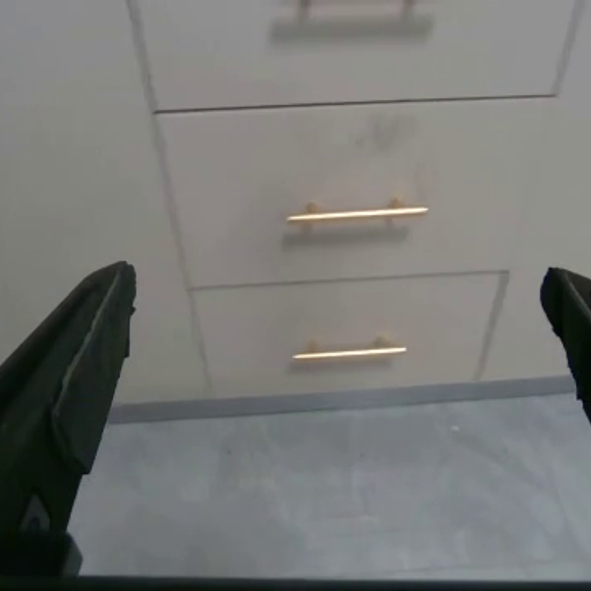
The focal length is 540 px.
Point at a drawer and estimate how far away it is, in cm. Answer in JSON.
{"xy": [242, 51], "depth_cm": 53.2}
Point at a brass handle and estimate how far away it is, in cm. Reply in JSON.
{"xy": [383, 347], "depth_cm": 84.3}
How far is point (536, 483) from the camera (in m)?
0.793
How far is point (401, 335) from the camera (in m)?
0.830
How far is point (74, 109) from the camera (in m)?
0.548
